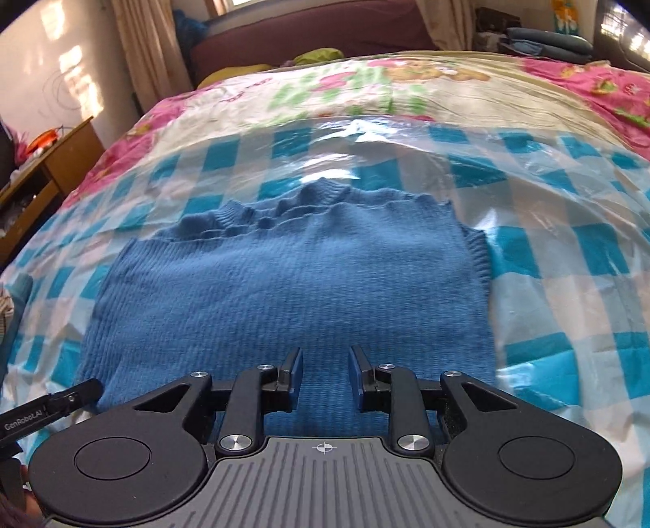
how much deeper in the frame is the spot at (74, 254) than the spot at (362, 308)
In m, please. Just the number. 0.160
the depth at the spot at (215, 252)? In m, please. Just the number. 0.272
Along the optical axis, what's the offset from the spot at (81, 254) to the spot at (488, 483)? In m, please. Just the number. -0.298
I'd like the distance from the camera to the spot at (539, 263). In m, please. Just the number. 0.205
